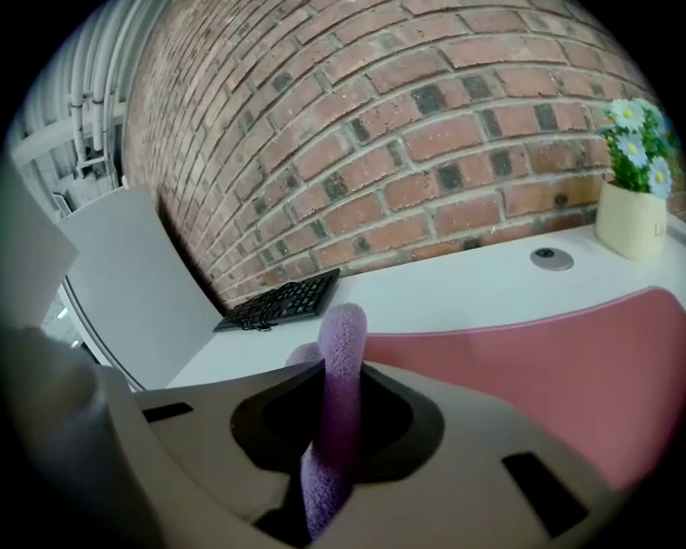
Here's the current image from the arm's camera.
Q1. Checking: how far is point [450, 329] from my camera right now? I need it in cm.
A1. approximately 13.0 cm

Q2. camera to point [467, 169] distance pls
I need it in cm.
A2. approximately 17.2 cm

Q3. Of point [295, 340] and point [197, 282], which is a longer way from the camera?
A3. point [197, 282]

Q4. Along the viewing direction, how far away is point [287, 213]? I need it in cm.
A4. approximately 32.3 cm

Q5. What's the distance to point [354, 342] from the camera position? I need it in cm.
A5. approximately 9.8 cm

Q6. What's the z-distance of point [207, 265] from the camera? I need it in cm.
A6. approximately 61.3 cm

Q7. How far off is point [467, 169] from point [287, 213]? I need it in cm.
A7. approximately 33.4 cm

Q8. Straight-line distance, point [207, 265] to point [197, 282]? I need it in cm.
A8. approximately 33.9 cm

